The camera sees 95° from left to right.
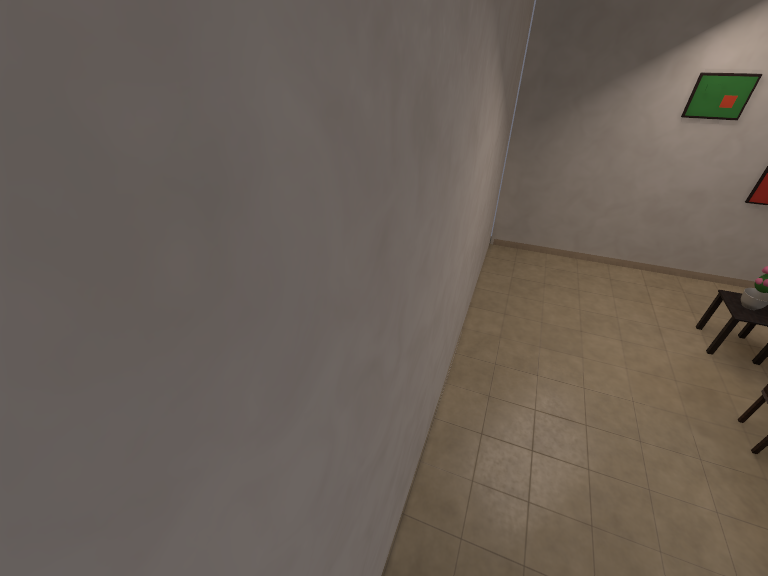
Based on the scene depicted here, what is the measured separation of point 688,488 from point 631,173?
13.694 feet

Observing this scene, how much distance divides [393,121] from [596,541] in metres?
3.60

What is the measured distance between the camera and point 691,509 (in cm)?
307.4

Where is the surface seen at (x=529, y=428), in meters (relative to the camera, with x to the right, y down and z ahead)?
(1.520, 1.468, 3.705)

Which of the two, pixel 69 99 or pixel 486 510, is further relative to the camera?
pixel 486 510

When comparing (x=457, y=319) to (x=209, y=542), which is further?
(x=457, y=319)

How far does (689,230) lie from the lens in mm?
5401

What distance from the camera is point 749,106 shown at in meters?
4.41

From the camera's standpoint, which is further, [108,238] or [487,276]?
[487,276]

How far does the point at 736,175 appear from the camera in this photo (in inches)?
190.07

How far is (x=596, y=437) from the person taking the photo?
3614mm

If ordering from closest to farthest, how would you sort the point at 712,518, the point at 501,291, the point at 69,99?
the point at 69,99, the point at 712,518, the point at 501,291

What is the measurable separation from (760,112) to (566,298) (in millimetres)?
3169

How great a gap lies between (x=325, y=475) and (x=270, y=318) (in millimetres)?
701

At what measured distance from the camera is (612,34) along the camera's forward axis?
4501 mm

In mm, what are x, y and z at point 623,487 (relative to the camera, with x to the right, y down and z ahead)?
(2179, 1815, 3226)

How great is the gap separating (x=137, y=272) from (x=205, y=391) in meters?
0.23

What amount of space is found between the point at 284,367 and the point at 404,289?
86.2 cm

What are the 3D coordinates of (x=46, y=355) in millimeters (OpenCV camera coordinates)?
(-321, 64, 338)

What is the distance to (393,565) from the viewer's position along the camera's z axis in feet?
9.16

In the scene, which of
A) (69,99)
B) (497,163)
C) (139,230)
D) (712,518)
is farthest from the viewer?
(497,163)

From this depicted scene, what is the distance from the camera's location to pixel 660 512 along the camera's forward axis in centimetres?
305.9

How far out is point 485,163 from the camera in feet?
11.04
